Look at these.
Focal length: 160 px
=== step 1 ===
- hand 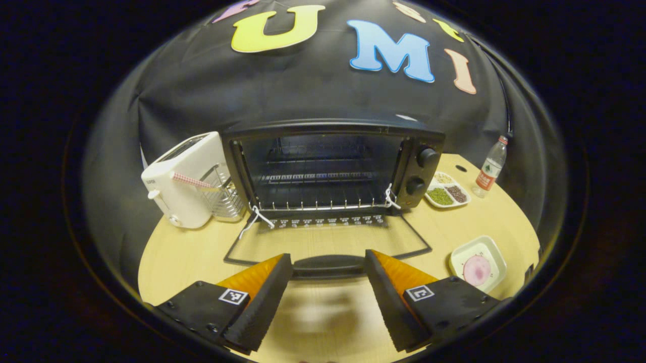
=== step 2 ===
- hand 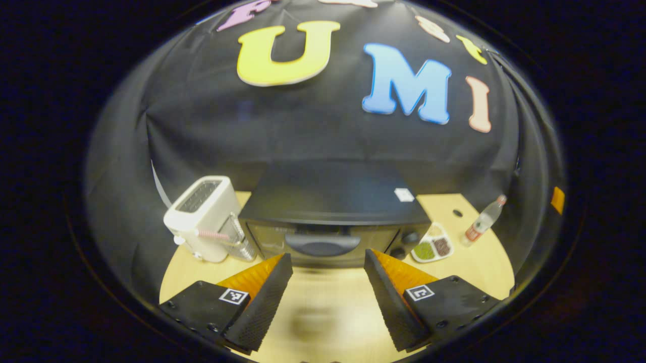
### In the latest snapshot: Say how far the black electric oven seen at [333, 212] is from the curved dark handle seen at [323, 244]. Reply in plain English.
Just about 6.1 cm.

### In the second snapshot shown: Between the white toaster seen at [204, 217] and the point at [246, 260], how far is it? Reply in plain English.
I get 16.2 cm.

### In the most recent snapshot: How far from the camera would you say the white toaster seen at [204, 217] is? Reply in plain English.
It's roughly 28.3 cm from the lens.

